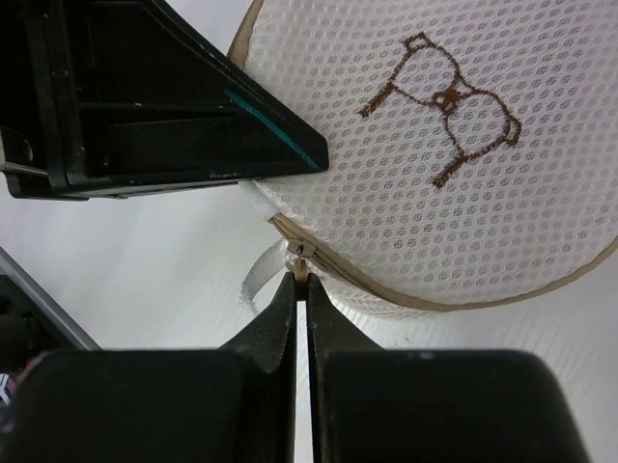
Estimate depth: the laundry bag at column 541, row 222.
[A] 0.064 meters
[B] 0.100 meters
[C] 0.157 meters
[C] 0.157 meters
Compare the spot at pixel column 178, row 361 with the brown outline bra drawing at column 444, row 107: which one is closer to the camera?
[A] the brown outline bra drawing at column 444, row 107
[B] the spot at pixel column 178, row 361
[B] the spot at pixel column 178, row 361
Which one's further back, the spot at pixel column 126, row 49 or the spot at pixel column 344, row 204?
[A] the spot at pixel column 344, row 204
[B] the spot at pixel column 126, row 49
[A] the spot at pixel column 344, row 204
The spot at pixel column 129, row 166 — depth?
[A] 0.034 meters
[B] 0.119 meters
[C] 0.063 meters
[B] 0.119 meters
